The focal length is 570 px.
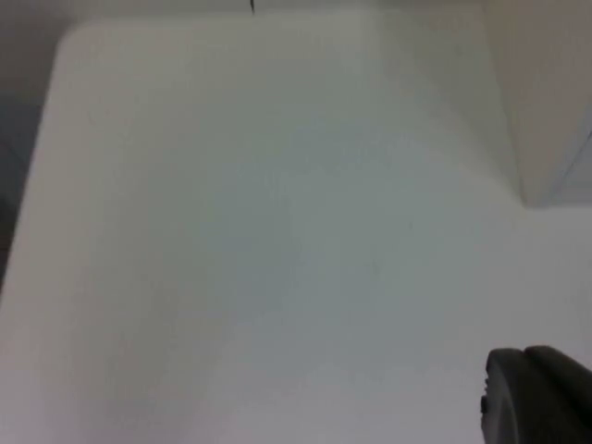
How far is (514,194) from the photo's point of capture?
1.739 ft

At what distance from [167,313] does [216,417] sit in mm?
101

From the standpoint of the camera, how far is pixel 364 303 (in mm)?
487

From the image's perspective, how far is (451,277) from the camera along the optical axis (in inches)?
19.46

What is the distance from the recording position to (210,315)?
49.1 centimetres

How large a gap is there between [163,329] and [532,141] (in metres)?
0.356

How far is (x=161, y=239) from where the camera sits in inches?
20.95

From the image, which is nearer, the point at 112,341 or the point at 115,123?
the point at 112,341

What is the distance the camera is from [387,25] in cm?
65.3

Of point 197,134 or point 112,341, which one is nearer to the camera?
point 112,341

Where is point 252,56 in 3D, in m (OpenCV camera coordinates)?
(-0.052, -0.198, 0.641)

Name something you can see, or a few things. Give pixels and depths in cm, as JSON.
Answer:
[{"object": "bare white tabletop", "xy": [277, 230], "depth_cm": 52.9}, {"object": "cabinet", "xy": [548, 92], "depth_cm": 45.3}]

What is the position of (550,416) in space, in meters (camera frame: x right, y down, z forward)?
(0.039, 0.029, 0.089)

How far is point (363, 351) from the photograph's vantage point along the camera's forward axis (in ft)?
1.530

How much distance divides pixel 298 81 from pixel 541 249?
0.302m

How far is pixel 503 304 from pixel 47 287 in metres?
0.399

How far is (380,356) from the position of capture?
464 millimetres
